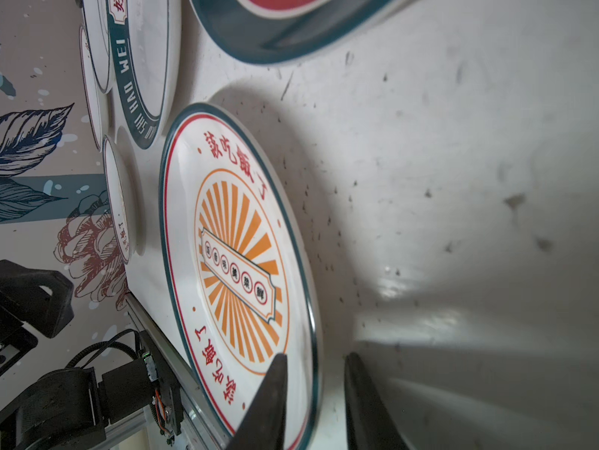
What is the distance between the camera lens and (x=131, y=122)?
0.25 meters

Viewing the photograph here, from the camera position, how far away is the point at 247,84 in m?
0.12

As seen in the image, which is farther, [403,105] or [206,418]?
[206,418]

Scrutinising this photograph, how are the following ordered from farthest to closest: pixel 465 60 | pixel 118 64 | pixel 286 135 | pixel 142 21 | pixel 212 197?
pixel 118 64 → pixel 142 21 → pixel 212 197 → pixel 286 135 → pixel 465 60

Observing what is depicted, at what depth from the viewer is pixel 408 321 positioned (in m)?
0.07

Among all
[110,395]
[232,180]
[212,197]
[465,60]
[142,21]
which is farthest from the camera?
[110,395]

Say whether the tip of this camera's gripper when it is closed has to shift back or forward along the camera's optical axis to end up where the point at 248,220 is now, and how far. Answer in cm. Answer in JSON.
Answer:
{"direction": "forward", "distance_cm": 3.5}

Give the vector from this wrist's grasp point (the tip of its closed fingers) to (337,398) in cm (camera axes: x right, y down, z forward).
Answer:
(1.1, 1.9, 1.1)

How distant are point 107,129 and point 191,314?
37.8cm

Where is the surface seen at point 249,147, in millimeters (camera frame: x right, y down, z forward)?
(-17, -26, 91)

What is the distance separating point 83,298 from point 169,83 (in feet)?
2.12

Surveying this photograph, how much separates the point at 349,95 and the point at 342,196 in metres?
0.03

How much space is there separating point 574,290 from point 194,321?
21.9cm

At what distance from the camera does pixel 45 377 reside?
0.33 metres

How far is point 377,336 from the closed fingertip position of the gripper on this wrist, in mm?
27

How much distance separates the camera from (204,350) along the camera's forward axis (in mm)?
196

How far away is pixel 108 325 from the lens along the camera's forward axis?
637 millimetres

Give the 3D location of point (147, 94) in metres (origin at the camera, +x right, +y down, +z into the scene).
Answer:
(-0.135, -0.109, 0.233)

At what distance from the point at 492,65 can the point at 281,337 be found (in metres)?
0.12

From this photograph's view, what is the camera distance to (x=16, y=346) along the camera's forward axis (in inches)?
8.56

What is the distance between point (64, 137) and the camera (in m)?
0.57

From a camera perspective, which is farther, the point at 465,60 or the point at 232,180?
the point at 232,180

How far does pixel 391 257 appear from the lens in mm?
75

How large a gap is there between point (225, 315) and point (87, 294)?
2.047ft

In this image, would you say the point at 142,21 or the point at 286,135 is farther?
the point at 142,21

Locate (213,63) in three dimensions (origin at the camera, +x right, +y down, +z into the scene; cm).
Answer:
(-4.8, -8.5, 14.5)

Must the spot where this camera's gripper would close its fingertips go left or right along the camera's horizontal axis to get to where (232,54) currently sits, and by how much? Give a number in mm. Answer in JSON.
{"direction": "left", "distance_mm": 28}
